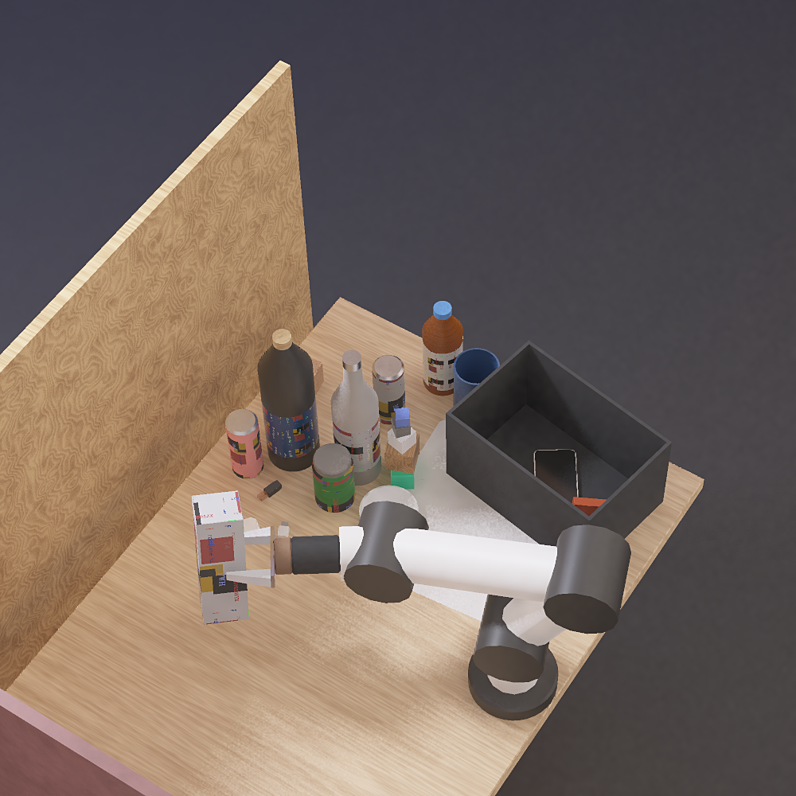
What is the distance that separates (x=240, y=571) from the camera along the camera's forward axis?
10.086ft

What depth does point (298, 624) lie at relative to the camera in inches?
129.14

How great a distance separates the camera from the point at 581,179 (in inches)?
187.17

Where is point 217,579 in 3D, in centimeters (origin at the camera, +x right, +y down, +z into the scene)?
(-26.8, 27.0, 308.6)

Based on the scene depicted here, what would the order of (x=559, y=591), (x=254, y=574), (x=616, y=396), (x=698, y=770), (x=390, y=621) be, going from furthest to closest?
(x=616, y=396)
(x=698, y=770)
(x=390, y=621)
(x=254, y=574)
(x=559, y=591)

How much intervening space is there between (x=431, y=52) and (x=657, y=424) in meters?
1.203

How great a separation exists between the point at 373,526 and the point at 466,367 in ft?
1.616

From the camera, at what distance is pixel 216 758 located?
10.319 feet

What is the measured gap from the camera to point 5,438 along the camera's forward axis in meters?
3.027

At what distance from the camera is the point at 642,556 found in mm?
3341

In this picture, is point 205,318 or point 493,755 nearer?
point 493,755

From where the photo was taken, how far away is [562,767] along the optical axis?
12.749 feet

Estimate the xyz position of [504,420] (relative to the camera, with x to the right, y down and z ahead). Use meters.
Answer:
(0.179, 0.038, 3.489)

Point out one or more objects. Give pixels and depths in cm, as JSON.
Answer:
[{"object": "bottle", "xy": [441, 349], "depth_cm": 343.2}, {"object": "box", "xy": [220, 556], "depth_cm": 306.1}]

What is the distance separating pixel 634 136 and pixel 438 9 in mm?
627

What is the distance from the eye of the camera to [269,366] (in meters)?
3.258

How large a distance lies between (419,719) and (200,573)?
0.414 m

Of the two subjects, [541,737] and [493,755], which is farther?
[541,737]
